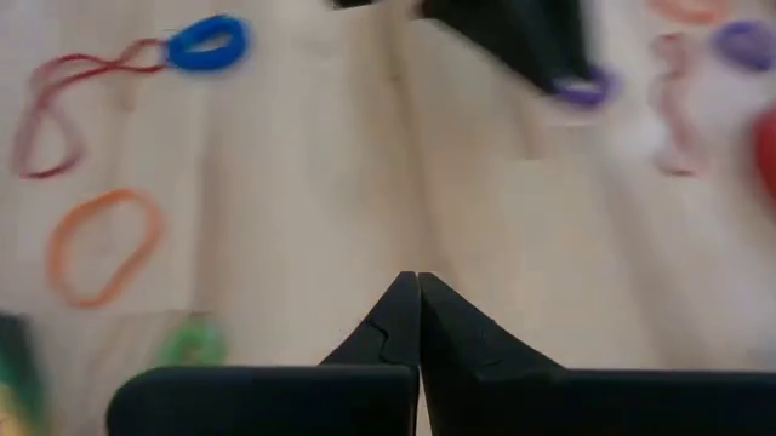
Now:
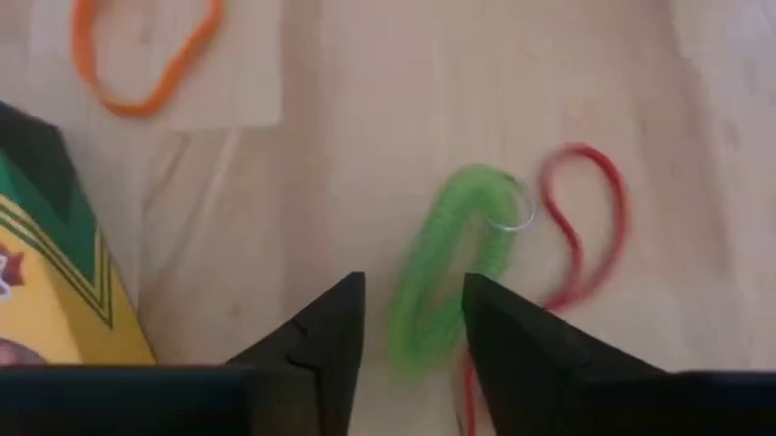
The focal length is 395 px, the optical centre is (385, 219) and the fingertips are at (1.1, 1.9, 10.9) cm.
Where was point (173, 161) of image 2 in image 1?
[111, 337]
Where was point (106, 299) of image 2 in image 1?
out of view
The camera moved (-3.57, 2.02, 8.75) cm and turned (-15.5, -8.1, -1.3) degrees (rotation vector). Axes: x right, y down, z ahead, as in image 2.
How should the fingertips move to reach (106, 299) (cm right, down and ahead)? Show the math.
Match in image 1: out of view, so can't triangulate
Estimated depth ≈ 11.3 cm
Right of the camera = (x − centre x) × depth ÷ focal length = (106 − 385) × 11.3 ÷ 395 = -8.0 cm
Down from the camera = (y − centre y) × depth ÷ focal length = (299 − 219) × 11.3 ÷ 395 = 2.3 cm
Offset = (right, down, depth) − fingertips = (-8.0, 2.3, 11.3) − (1.1, 1.9, 10.9) = (-9.1, 0.4, 0.4) cm
Would the fingertips close on that exact spot? no
